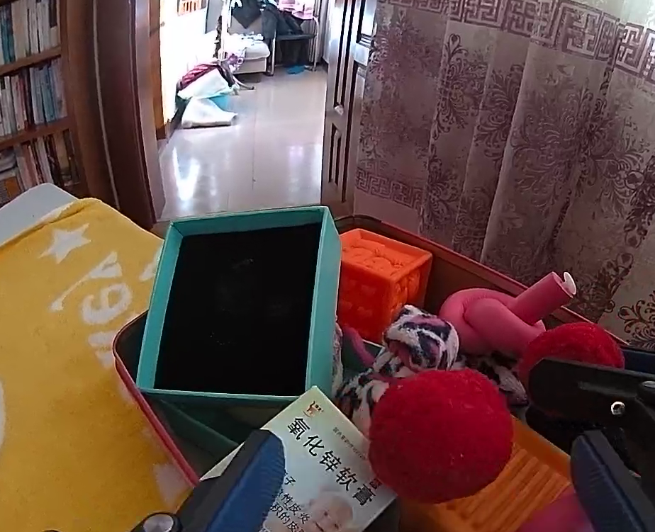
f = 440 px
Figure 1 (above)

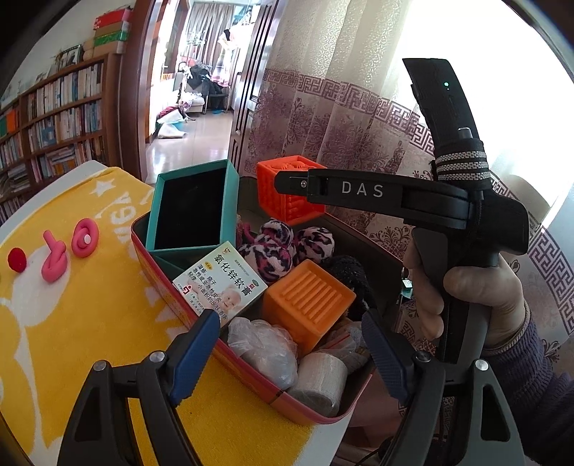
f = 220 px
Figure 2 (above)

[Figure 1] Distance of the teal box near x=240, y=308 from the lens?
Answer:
18.1 cm
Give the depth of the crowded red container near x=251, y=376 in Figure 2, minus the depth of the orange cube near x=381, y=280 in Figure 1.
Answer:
-9.5 cm
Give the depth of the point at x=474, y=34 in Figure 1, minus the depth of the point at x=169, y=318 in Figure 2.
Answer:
27.2 cm
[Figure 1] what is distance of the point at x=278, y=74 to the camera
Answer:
415.4 cm
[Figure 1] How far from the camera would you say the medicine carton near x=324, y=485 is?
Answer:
11.7 cm
